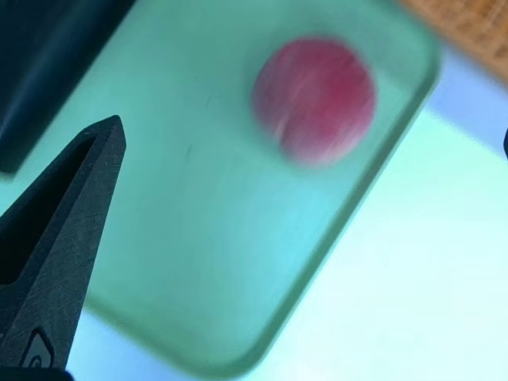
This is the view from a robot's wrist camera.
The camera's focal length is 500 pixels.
Compared with the tray seen at (230, 218), which side is the red peach on in the image, left or right?
A: left B: right
B
If the fingers spread to 1.4 inches, is the red peach too wide for them?
A: Yes B: No
A
Measured from the red peach, is the tray seen at (230, 218) up or down in the camera frame?
A: up B: down
B
